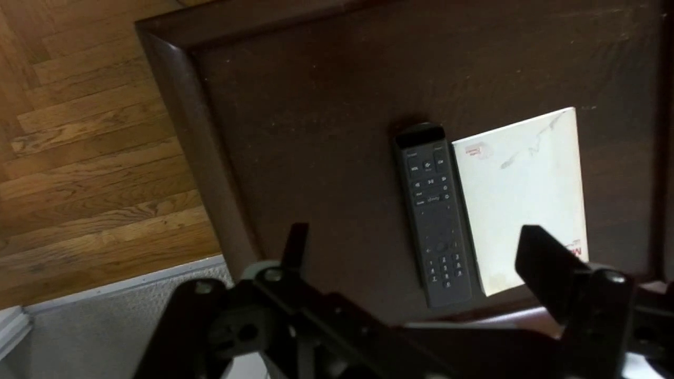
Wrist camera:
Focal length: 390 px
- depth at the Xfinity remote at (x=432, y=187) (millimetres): 368
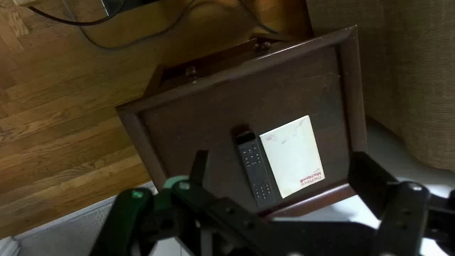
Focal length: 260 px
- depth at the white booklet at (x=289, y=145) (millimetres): 619
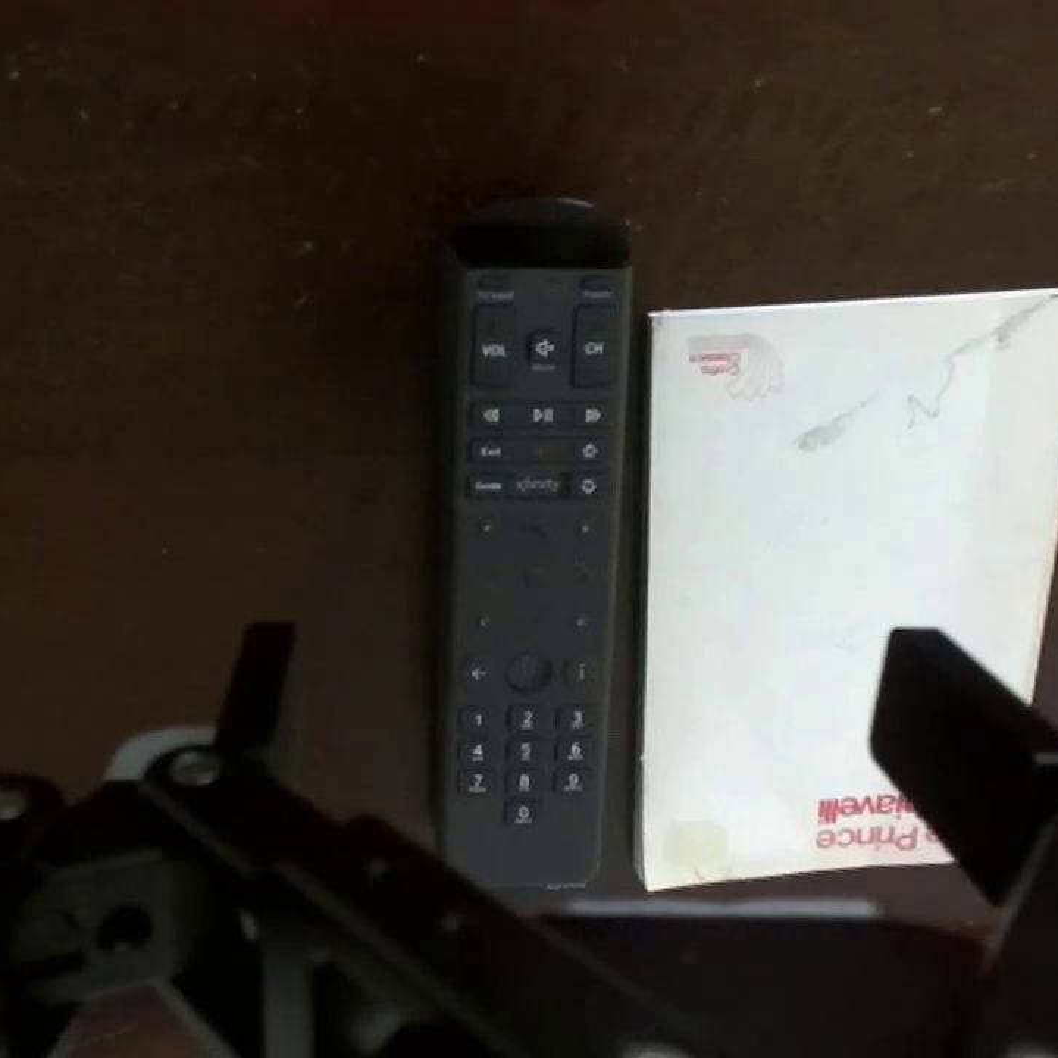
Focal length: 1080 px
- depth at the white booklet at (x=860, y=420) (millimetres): 311
